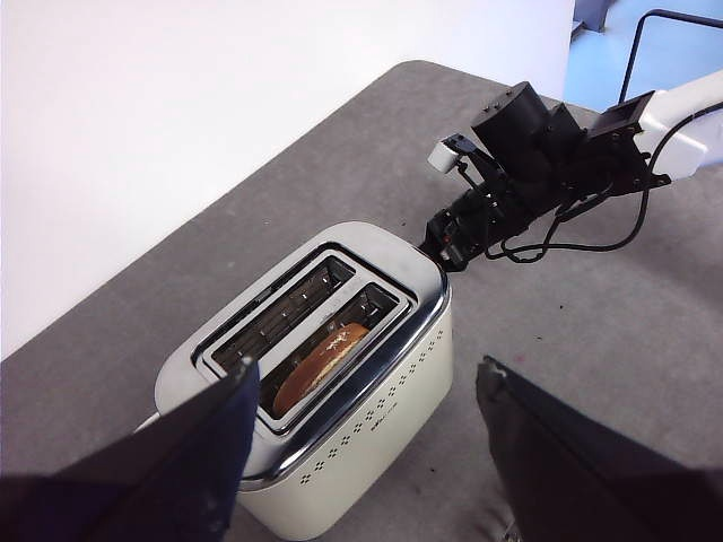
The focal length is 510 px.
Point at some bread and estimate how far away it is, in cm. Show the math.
Location: (334, 347)
Edges: (274, 411), (356, 323)
Size in pixels = sqrt((356 - 274)^2 + (411 - 323)^2) = 120 px
Actual size ≈ 9.8 cm
Distance = focal length * actual size / size in pixels = 510 * 9.8 / 120 = 41.6 cm
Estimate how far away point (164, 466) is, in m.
0.081
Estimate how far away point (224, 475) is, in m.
0.104
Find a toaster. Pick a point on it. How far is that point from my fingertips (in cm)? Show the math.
Where the fingertips would meet: pixel (369, 375), depth ≈ 13.3 cm
Toaster: pixel (318, 454), depth ≈ 37.6 cm
Ahead = object depth - fingertip depth = 37.6 - 13.3 = 24.3 cm
Right of the fingertips ≈ -3.8 cm
Down from the fingertips ≈ 10.7 cm
Distance = sqrt(ahead^2 + right^2 + down^2) = sqrt(24.3^2 + (-3.8)^2 + 10.7^2) = 26.8 cm
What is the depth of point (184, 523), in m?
0.088
